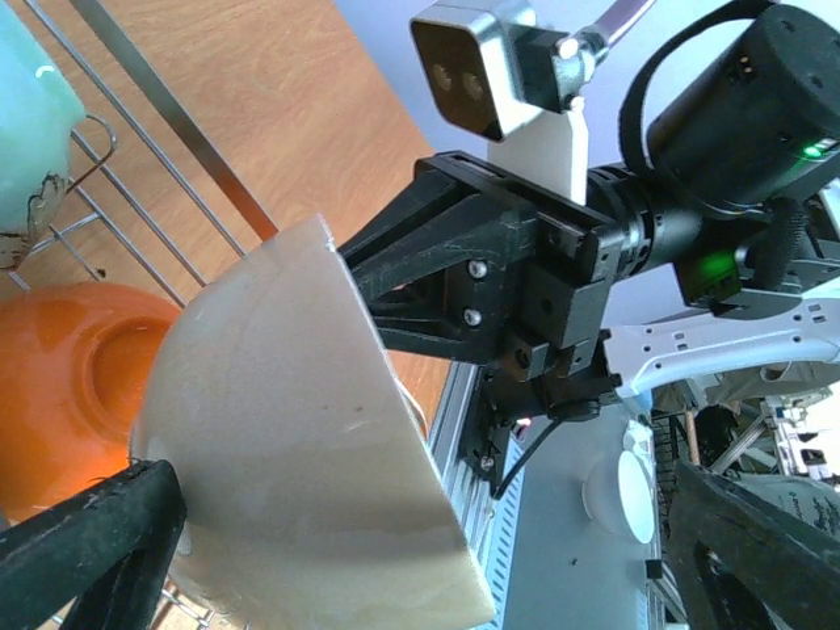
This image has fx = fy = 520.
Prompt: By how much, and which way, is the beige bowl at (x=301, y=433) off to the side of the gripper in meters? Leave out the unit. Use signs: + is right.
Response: -0.021

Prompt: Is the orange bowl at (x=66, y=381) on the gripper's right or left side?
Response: left

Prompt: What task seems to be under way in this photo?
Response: Handling bowls at a wire rack

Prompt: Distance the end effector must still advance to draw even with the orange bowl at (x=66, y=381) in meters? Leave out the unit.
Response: 0.093

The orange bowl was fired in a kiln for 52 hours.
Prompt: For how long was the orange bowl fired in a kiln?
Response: 52 hours

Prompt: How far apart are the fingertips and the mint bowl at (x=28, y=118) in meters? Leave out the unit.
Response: 0.189

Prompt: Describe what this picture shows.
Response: A black robot gripper holds a pale bowl by its rim beside a wire rack with an orange bowl and a mint green one, above a wooden surface.

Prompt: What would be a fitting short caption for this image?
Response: Robot gripper with bowls at a wire rack

